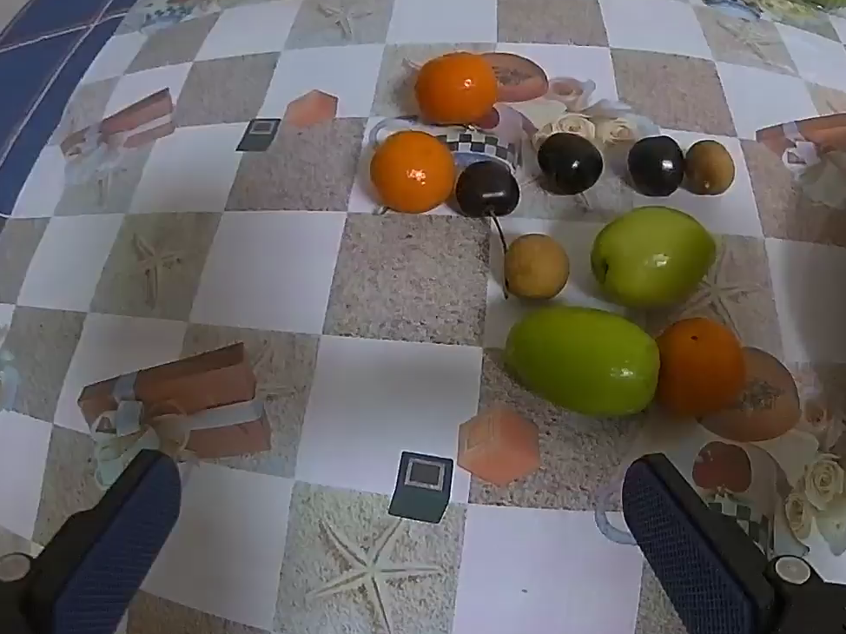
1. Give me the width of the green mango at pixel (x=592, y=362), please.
I'd say 3.6 cm.
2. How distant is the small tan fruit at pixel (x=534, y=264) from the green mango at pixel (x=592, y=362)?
Somewhere around 4.7 cm.
